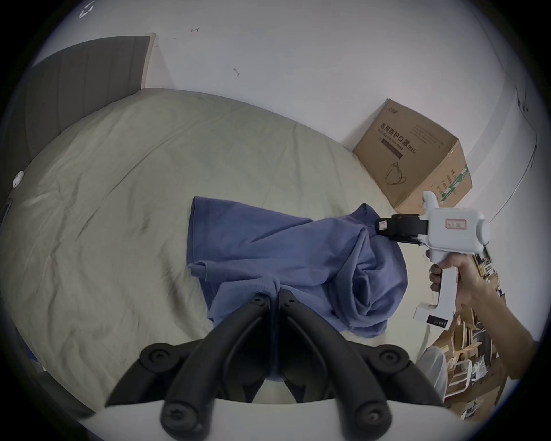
What is the true 3D distance from point column 176, row 338 to point column 252, row 317? Use cm. Answer in JSON. -> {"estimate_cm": 12.8}
Range to point column 252, row 317? Use cm. Answer in JSON. -> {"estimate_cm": 7.6}
camera to point column 292, row 353 longer than camera to point column 387, row 119? Answer in JSON. -> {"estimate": false}
Give me the depth of point column 176, row 338. Use cm. Answer in JSON. -> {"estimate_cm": 12.3}
